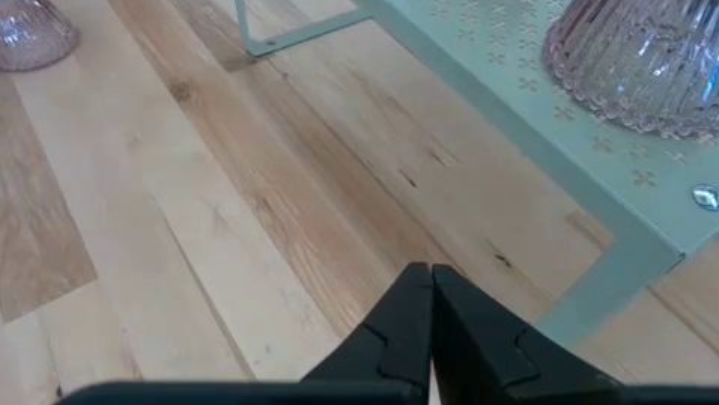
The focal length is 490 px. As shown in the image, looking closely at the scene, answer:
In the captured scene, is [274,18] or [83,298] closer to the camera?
[83,298]

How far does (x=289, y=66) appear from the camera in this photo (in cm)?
37.3

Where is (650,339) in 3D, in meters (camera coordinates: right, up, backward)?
(0.153, -0.072, -0.247)

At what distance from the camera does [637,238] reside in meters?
0.13

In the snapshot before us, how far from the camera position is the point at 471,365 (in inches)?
2.80

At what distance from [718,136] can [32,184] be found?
0.35 meters

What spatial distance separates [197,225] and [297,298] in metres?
0.08

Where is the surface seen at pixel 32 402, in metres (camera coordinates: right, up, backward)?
(-0.148, -0.091, -0.229)

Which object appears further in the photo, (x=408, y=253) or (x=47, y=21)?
(x=47, y=21)

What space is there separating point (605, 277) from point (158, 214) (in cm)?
24.1

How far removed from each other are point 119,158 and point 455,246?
0.711 ft

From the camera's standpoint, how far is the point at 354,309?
257 mm

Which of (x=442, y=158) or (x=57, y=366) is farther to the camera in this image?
(x=442, y=158)

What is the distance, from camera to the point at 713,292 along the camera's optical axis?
10.37 inches

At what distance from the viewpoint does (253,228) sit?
0.942 feet

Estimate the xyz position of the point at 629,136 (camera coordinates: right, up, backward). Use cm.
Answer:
(8.3, 2.0, -14.6)

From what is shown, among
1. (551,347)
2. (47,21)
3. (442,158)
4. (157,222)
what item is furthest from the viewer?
(47,21)

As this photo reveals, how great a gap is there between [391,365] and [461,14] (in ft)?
0.51

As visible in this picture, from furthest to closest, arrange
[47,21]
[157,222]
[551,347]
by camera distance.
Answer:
[47,21] > [157,222] > [551,347]

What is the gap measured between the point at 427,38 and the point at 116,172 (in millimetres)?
224

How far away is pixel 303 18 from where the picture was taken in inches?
16.17

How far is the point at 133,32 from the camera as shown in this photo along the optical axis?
39.6cm

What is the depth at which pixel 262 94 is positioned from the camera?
355 millimetres
